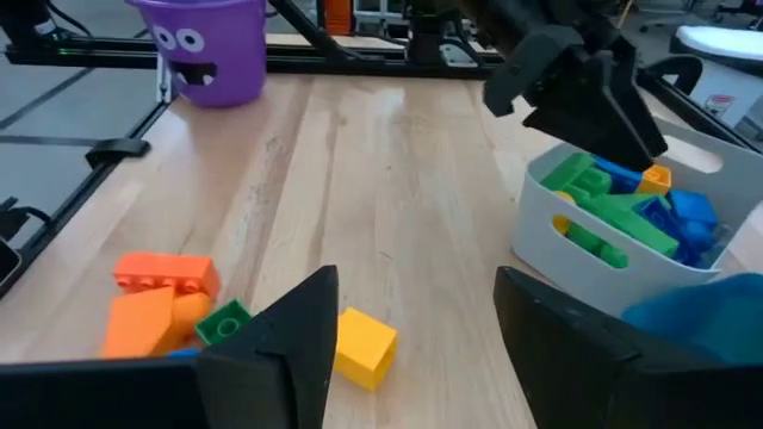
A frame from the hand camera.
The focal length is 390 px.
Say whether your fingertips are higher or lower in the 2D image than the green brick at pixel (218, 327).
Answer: higher
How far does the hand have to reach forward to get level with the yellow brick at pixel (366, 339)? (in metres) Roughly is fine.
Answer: 0.10 m
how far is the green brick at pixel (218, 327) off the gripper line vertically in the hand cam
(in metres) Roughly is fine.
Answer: 0.10 m down
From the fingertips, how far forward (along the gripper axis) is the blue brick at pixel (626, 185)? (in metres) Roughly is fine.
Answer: 0.24 m
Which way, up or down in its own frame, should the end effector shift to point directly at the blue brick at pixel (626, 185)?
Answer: down
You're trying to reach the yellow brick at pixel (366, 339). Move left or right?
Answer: left
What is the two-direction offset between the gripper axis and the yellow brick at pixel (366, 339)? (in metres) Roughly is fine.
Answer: 0.02 m left; 0.10 m down
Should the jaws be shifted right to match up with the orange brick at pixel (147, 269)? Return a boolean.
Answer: false
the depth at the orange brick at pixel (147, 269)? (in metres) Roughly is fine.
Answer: 0.26 m
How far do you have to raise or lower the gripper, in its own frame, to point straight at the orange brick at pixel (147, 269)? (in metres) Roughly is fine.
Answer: 0.07 m down
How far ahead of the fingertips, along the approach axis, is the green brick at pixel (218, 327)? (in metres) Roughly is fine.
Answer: 0.11 m
